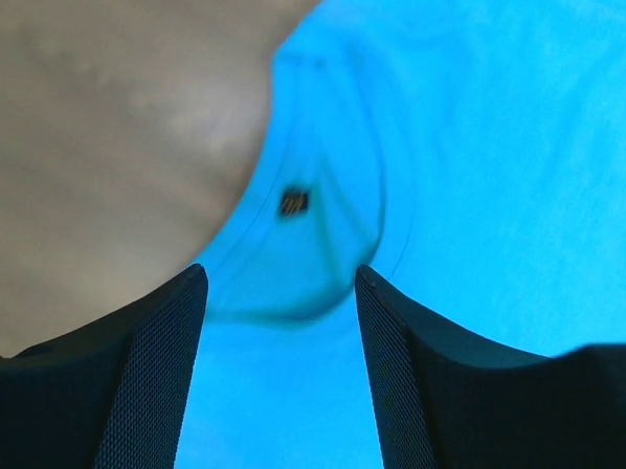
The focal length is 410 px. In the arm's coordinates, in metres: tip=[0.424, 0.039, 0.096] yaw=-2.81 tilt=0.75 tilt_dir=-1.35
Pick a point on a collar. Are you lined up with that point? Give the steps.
Collar: pixel (319, 241)
Going straight down, the gripper lands at: (269, 237)
Error right in the picture ≈ 0.027 m
Error up in the picture ≈ -0.003 m
Picture right, in the arm's axes = (cos(yaw), sin(yaw)) = (cos(-2.81), sin(-2.81)) = (-0.946, -0.326)
Picture up, in the arm's axes = (-sin(yaw), cos(yaw)) = (0.326, -0.946)
Move = error right × picture right + error up × picture up = 0.027 × (-0.946, -0.326) + (-0.003) × (0.326, -0.946) = (-0.027, -0.006) m
Goal = tip + move = (0.424, 0.039) + (-0.027, -0.006) = (0.397, 0.033) m
Length of the move = √((-0.027)² + (-0.006)²) = 0.028 m
Lined up (within 0.02 m)? 0.028 ≥ 0.02, so no
